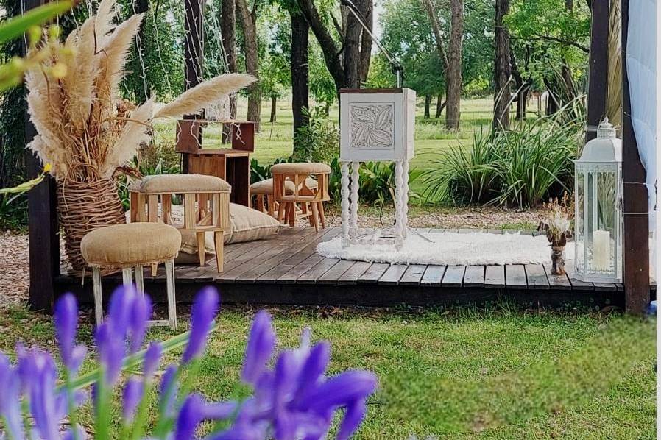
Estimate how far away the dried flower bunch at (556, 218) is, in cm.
405.9
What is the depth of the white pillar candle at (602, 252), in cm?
391.8
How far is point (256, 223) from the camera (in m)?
5.266
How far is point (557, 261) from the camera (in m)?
4.090
